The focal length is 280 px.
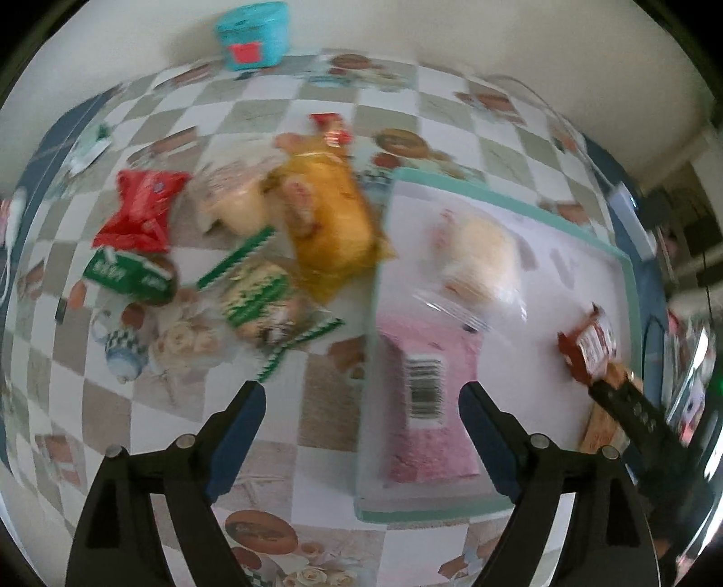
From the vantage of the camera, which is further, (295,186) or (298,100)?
(298,100)

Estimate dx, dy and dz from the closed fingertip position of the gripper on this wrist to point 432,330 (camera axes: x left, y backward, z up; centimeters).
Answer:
(-4.1, -2.4, 2.3)

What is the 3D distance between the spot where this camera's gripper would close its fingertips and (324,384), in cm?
4.6

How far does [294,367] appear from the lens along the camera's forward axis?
169 mm

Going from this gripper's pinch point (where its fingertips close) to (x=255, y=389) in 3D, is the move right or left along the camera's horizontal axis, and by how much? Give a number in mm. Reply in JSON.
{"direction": "left", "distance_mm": 40}

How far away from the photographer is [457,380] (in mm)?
138

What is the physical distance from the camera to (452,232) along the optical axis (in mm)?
164

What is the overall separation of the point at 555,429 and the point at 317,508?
7.80 inches

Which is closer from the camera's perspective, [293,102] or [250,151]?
[250,151]

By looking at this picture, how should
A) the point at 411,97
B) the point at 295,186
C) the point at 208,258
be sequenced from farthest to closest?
the point at 411,97, the point at 208,258, the point at 295,186

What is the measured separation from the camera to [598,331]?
0.566ft

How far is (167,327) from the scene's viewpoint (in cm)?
16.3

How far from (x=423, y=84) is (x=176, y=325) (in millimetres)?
365

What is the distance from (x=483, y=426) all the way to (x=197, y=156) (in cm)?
29.0

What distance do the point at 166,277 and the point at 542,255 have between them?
308 millimetres

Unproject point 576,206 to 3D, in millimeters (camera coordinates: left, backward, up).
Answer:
(-255, -237, 123)

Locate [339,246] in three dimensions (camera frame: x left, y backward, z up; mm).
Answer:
(12, -149, 35)

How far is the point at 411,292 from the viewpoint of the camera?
18.5 centimetres

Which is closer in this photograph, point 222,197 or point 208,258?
point 222,197

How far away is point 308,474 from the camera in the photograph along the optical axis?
154mm

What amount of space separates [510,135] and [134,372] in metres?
0.443

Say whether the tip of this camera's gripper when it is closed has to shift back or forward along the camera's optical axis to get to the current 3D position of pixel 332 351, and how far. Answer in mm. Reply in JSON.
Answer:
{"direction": "forward", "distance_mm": 44}

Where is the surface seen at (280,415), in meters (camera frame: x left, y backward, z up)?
(0.051, -0.161, -0.066)

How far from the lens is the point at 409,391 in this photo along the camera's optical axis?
0.139 meters

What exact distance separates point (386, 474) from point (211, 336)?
147 millimetres

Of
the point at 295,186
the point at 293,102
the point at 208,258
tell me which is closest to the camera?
the point at 295,186

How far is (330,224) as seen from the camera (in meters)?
0.145
